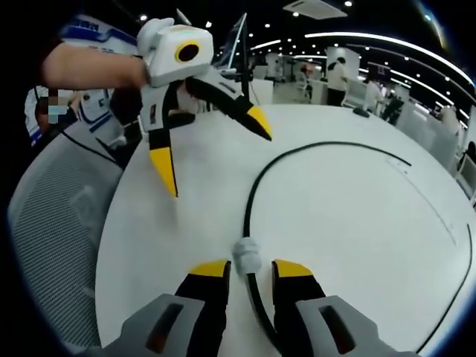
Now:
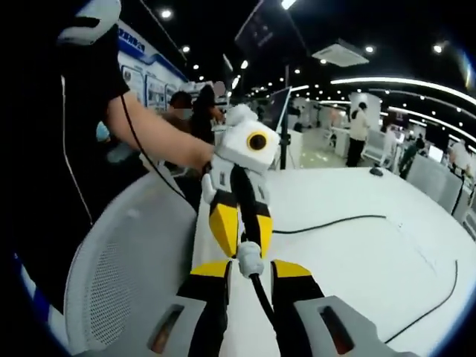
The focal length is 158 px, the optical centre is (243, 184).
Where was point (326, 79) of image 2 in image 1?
[300, 33]
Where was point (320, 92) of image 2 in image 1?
[294, 47]
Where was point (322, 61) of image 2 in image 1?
[294, 14]
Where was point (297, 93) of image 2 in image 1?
[269, 48]
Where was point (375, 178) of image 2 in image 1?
[360, 119]
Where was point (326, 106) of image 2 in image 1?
[300, 61]
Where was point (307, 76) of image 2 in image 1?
[278, 30]
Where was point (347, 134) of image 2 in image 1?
[324, 85]
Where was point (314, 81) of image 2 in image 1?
[286, 35]
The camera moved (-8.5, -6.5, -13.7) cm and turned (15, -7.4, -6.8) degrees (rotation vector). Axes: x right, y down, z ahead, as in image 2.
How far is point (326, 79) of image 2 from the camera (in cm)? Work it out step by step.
In image 1: (300, 33)
Lens distortion: too large to triangulate
Depth by eye ≈ 406.2 cm
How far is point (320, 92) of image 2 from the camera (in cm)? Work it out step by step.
In image 1: (294, 47)
Lens distortion: too large to triangulate
Depth by eye ≈ 489.7 cm
